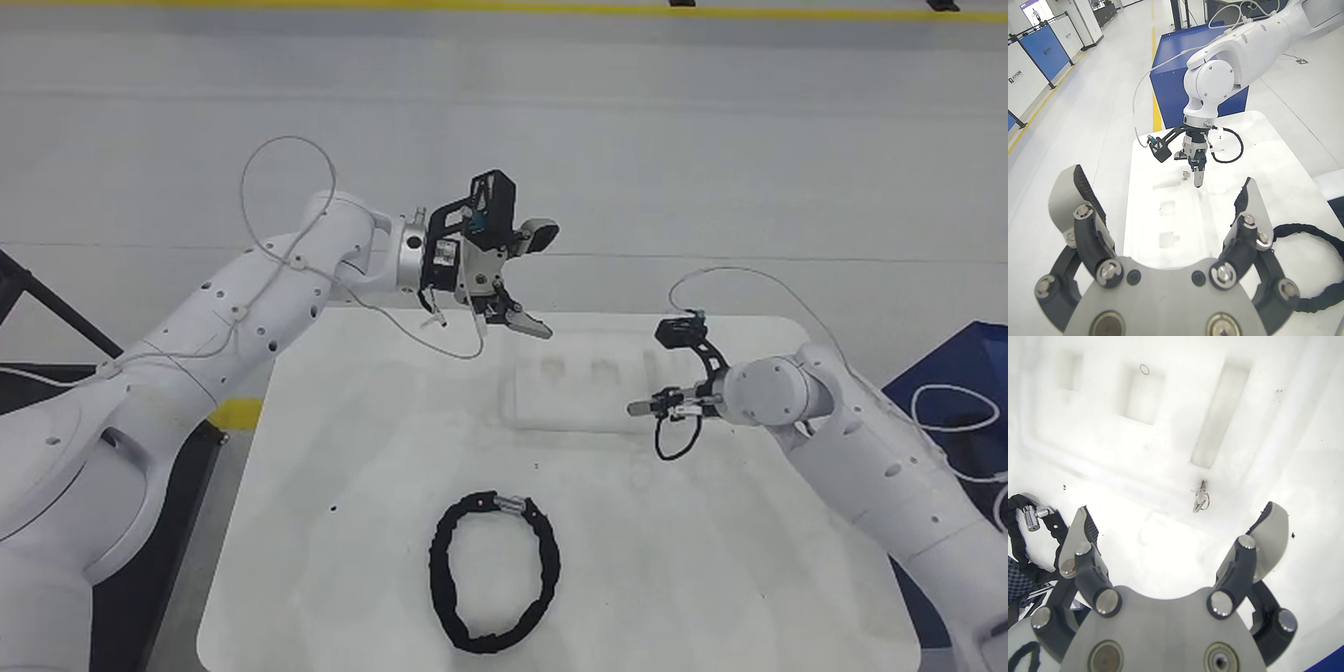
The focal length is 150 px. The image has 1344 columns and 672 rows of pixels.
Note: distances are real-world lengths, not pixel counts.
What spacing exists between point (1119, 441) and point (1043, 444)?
112 mm

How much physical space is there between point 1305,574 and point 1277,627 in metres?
0.20

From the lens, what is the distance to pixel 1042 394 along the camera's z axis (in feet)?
0.55

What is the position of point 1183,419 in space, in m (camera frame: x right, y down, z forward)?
(0.006, -0.084, 0.146)

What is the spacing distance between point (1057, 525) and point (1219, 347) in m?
0.34

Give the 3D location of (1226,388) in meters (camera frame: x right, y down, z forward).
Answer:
(0.045, -0.104, 0.128)

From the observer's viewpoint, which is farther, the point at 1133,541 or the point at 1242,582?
the point at 1133,541

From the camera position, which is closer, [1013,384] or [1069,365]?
[1069,365]

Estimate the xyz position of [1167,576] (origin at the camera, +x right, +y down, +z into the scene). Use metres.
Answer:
(-0.015, 0.124, 0.262)

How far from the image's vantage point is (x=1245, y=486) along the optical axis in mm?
149

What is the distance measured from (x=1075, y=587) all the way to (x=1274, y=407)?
193mm

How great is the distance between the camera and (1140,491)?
0.582ft

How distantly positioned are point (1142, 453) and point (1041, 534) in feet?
1.02

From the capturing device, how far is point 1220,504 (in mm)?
161

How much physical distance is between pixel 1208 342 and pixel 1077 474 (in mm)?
240

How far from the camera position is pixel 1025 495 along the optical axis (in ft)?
0.91

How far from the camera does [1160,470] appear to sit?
16.7 cm

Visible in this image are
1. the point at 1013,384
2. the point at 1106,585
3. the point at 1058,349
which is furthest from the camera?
the point at 1013,384

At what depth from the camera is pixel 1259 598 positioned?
8.2cm

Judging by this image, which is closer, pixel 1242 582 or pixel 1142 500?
pixel 1242 582

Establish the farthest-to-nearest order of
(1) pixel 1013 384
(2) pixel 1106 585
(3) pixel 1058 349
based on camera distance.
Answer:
(1) pixel 1013 384
(3) pixel 1058 349
(2) pixel 1106 585

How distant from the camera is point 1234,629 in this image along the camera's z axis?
54 mm

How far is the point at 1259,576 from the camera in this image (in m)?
0.08
